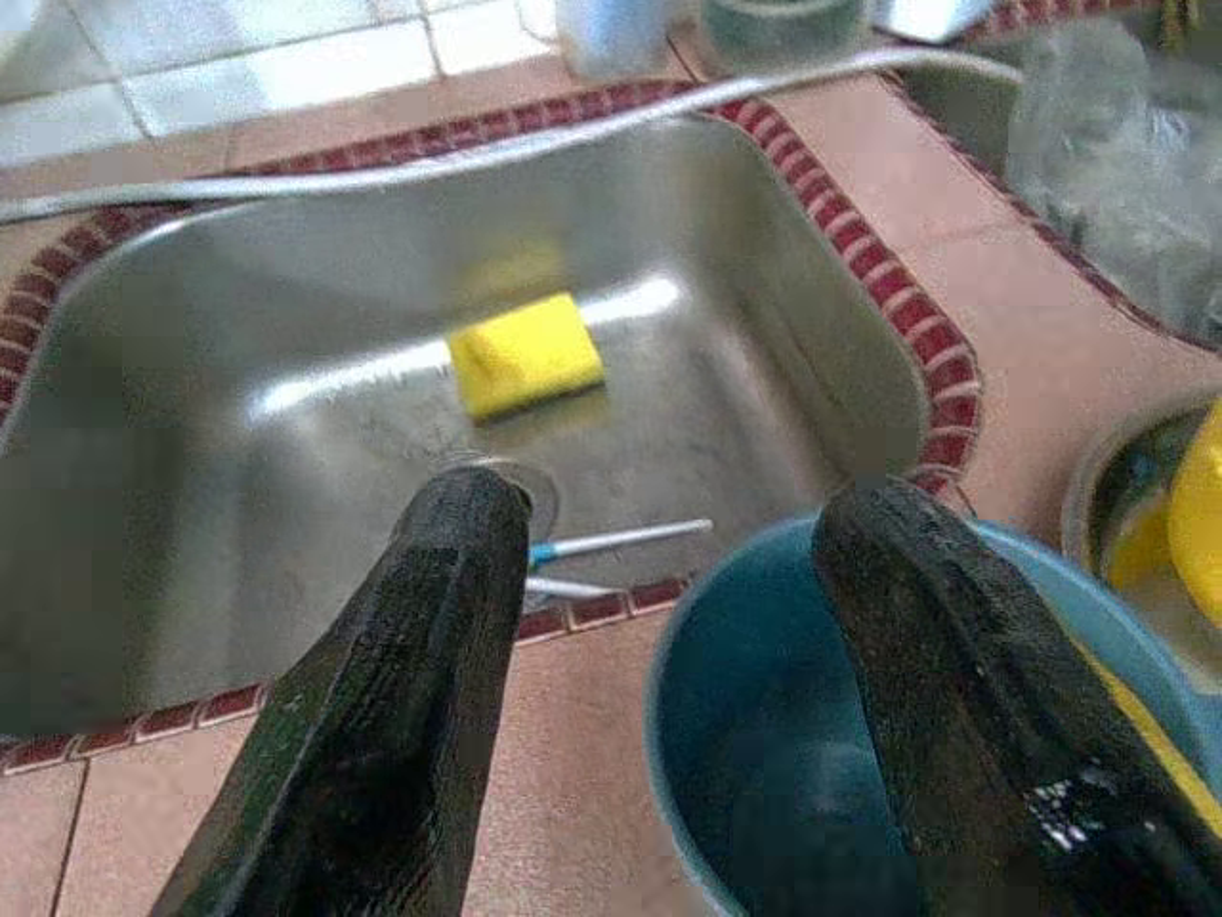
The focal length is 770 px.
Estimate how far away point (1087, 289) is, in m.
0.309
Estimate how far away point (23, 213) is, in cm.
43.0
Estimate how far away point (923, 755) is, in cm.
7.5
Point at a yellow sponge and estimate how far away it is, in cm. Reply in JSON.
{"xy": [527, 354], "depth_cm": 51.1}
